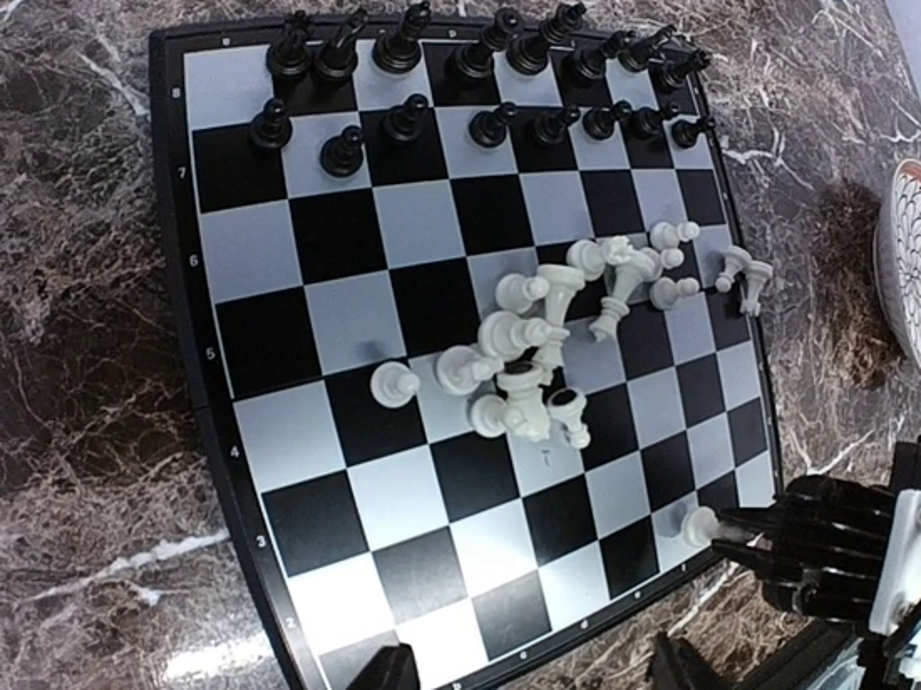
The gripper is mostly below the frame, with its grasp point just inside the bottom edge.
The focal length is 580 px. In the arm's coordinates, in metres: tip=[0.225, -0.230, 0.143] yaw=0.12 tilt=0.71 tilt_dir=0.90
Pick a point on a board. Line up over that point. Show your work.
Board: at (389, 526)
Spot straight below the gripper: (361, 538)
Offset right in the picture ~ 0.011 m
Offset up in the picture ~ 0.004 m
Picture right, in the arm's axes = (cos(yaw), sin(yaw)) = (cos(0.12), sin(0.12)) = (0.993, 0.120)
Picture up, in the arm's axes = (-sin(yaw), cos(yaw)) = (-0.120, 0.993)
Move = offset right * picture right + offset up * picture up = 0.011 * (0.993, 0.120) + 0.004 * (-0.120, 0.993) = (0.010, 0.005) m
Target = tip + move = (0.225, -0.230) + (0.010, 0.005) = (0.235, -0.225) m
Length of the move = sqrt(0.010**2 + 0.005**2) = 0.011 m
Already lined up (within 0.02 m)? 0.011 < 0.02, so yes
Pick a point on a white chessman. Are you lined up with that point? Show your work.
White chessman: at (519, 292)
Spot straight below the gripper: (361, 538)
Offset right in the picture ~ 0.060 m
Offset up in the picture ~ 0.088 m
Picture right, in the arm's axes = (cos(yaw), sin(yaw)) = (cos(0.12), sin(0.12)) = (0.993, 0.120)
Picture up, in the arm's axes = (-sin(yaw), cos(yaw)) = (-0.120, 0.993)
Move = offset right * picture right + offset up * picture up = 0.060 * (0.993, 0.120) + 0.088 * (-0.120, 0.993) = (0.049, 0.095) m
Target = tip + move = (0.225, -0.230) + (0.049, 0.095) = (0.274, -0.135) m
Length of the move = sqrt(0.049**2 + 0.095**2) = 0.107 m
Lined up (within 0.02 m)? 0.107 >= 0.02, so no
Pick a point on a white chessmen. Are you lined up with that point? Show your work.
White chessmen: at (396, 384)
Spot straight below the gripper: (361, 538)
Offset right in the picture ~ 0.008 m
Offset up in the picture ~ 0.053 m
Picture right, in the arm's axes = (cos(yaw), sin(yaw)) = (cos(0.12), sin(0.12)) = (0.993, 0.120)
Picture up, in the arm's axes = (-sin(yaw), cos(yaw)) = (-0.120, 0.993)
Move = offset right * picture right + offset up * picture up = 0.008 * (0.993, 0.120) + 0.053 * (-0.120, 0.993) = (0.002, 0.054) m
Target = tip + move = (0.225, -0.230) + (0.002, 0.054) = (0.227, -0.176) m
Length of the move = sqrt(0.002**2 + 0.054**2) = 0.054 m
Lined up (within 0.02 m)? 0.054 >= 0.02, so no
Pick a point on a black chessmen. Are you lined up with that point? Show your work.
Black chessmen: at (396, 52)
Spot straight below the gripper: (361, 538)
Offset right in the picture ~ 0.007 m
Offset up in the picture ~ 0.181 m
Picture right, in the arm's axes = (cos(yaw), sin(yaw)) = (cos(0.12), sin(0.12)) = (0.993, 0.120)
Picture up, in the arm's axes = (-sin(yaw), cos(yaw)) = (-0.120, 0.993)
Move = offset right * picture right + offset up * picture up = 0.007 * (0.993, 0.120) + 0.181 * (-0.120, 0.993) = (-0.015, 0.181) m
Target = tip + move = (0.225, -0.230) + (-0.015, 0.181) = (0.210, -0.049) m
Length of the move = sqrt((-0.015)**2 + 0.181**2) = 0.182 m
Lined up (within 0.02 m)? 0.182 >= 0.02, so no
